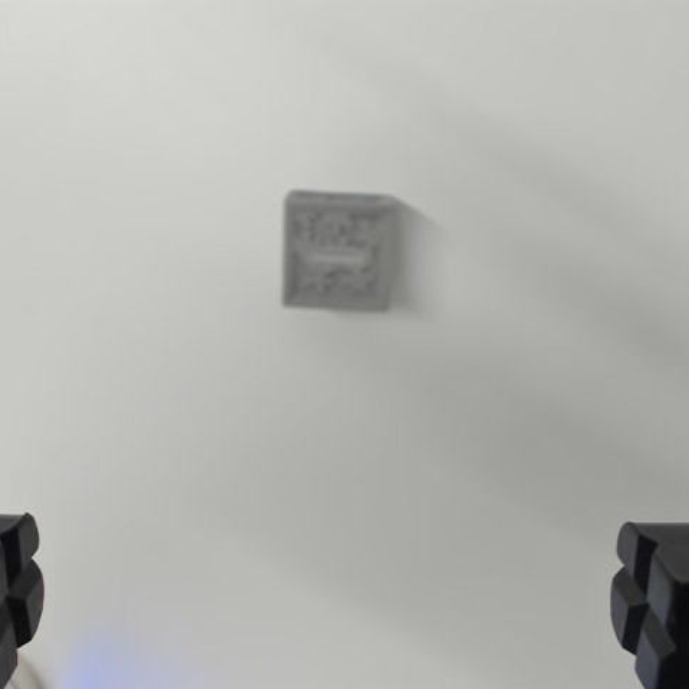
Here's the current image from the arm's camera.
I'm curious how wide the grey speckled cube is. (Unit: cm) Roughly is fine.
5 cm.

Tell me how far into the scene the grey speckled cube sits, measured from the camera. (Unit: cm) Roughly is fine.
36 cm.

